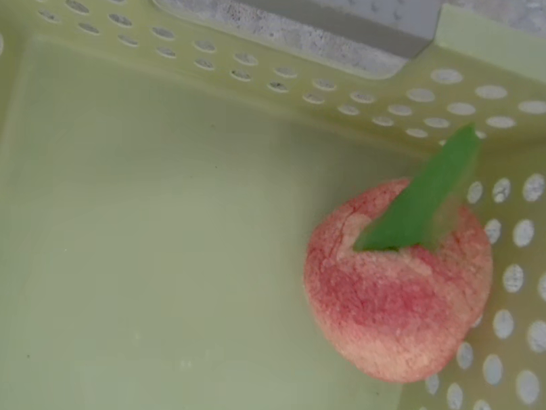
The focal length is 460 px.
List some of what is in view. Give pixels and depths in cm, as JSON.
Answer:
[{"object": "basket wall", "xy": [519, 312], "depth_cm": 15.0}, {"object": "peach", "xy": [396, 287], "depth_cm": 15.0}]

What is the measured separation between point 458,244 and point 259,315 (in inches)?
3.58

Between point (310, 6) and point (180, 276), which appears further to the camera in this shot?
point (180, 276)

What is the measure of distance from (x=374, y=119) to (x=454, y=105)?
37 millimetres

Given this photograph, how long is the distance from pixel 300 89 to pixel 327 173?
0.139 feet

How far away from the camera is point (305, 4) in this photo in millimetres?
126

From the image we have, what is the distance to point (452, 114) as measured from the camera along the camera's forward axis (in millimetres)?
165

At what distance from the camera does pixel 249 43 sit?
0.512ft

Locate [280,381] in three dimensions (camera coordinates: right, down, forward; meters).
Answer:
(0.003, 0.074, 0.203)

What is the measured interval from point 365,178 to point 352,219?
0.049 m

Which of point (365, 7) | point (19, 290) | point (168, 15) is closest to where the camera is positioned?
point (365, 7)

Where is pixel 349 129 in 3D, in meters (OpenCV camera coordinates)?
(0.034, -0.031, 0.206)

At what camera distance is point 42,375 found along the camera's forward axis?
0.186 meters

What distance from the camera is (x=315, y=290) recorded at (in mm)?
166

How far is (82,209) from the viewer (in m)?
0.192

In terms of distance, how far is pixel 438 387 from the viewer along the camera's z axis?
18.2 cm

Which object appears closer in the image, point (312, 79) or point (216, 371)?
point (312, 79)

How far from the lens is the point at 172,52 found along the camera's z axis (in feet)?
0.581
